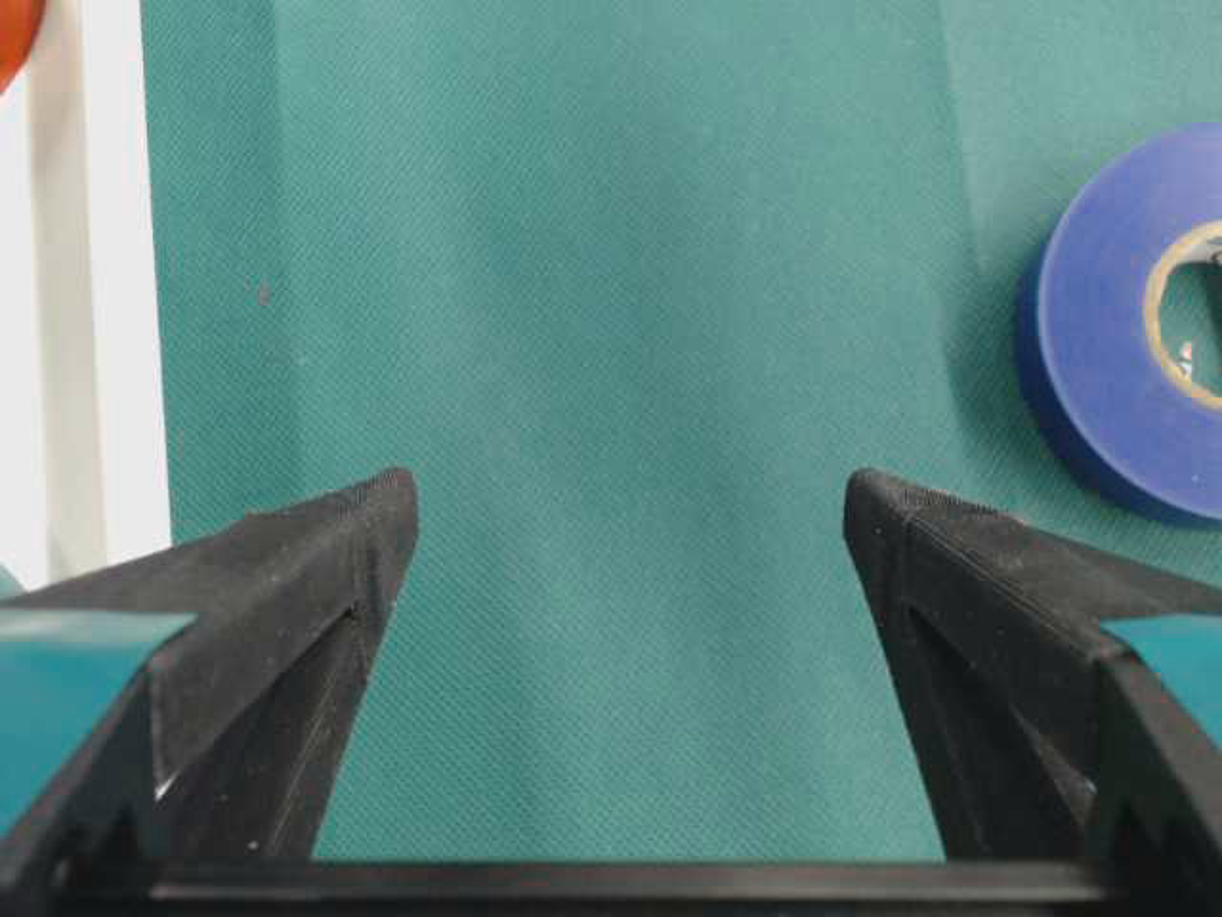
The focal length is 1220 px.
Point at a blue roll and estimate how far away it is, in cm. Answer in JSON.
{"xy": [1098, 363], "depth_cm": 21.9}
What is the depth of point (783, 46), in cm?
25.2
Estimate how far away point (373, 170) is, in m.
0.25
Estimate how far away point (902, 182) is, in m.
0.24
